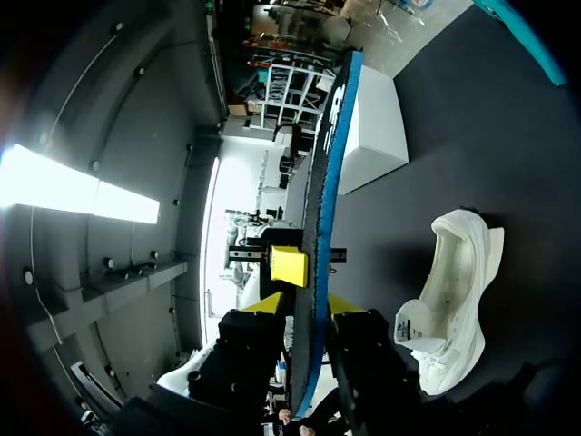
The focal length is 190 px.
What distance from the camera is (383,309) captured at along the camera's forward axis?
0.413m

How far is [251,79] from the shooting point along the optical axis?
8.320 feet

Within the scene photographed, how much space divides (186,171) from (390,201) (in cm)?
516.2

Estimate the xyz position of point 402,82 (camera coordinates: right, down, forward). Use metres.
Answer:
(0.277, -0.398, 0.373)

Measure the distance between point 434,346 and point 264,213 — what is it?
4.189 metres

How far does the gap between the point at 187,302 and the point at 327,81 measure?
6003 millimetres

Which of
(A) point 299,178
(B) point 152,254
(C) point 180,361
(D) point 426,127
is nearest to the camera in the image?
(D) point 426,127

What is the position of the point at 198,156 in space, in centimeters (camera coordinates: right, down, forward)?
(-279.6, -176.8, 427.2)

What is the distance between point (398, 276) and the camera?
386mm

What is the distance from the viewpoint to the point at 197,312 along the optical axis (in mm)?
4183

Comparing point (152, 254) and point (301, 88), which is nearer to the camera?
point (152, 254)

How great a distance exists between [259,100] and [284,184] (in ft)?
6.319

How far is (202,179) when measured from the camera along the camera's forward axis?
4.329 m

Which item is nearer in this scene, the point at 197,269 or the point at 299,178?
the point at 299,178

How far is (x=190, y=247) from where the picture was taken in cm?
423.9

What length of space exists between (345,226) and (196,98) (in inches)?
172.90

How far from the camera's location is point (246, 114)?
13.748 feet

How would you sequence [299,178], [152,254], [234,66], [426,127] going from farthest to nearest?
[152,254] → [234,66] → [299,178] → [426,127]

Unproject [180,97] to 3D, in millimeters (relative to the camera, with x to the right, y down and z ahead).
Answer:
(-2586, -2627, 2697)

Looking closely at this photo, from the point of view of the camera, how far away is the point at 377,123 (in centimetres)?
36.4

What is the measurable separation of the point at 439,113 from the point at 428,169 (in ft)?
0.427

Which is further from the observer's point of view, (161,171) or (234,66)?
(161,171)

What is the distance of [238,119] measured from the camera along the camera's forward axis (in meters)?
4.445
